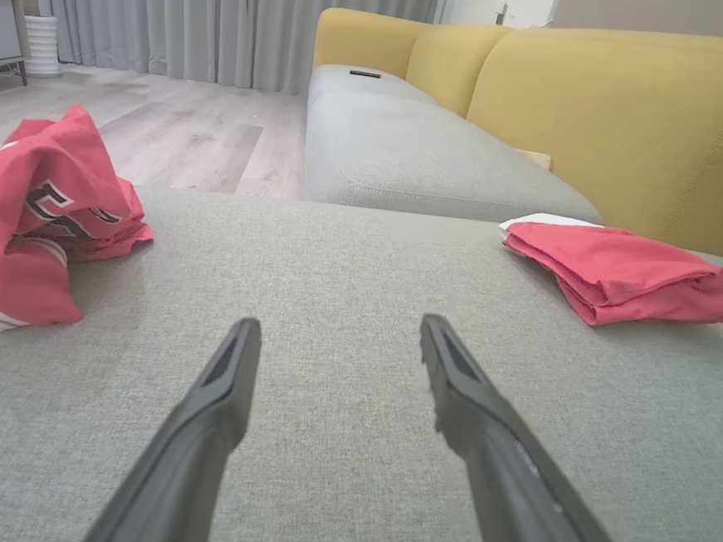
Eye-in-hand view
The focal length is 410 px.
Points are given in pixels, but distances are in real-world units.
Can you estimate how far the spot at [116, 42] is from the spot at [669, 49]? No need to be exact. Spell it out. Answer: Three hundred ninety-two centimetres
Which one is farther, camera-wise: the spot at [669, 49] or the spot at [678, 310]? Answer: The spot at [669, 49]
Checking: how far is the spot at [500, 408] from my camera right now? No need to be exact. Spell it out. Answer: Seven centimetres
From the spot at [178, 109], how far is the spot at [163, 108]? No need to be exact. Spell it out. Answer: Nine centimetres
